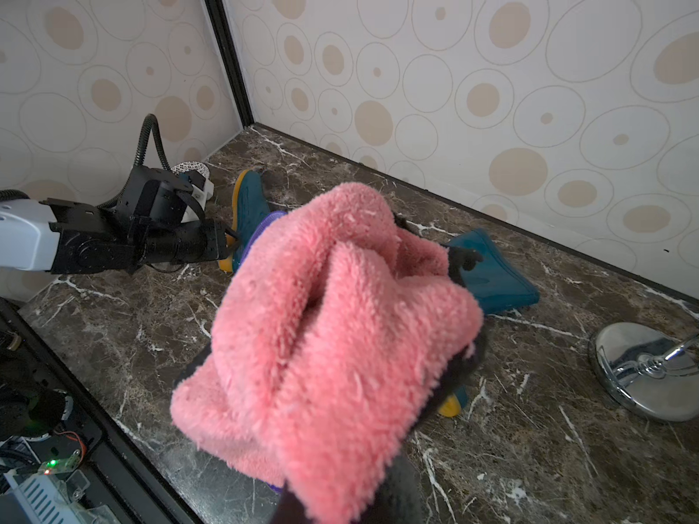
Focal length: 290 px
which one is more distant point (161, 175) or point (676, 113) point (676, 113)
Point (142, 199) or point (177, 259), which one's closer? point (142, 199)
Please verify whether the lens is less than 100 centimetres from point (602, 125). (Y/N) Y
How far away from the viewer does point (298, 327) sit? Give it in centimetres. about 6.9 centimetres
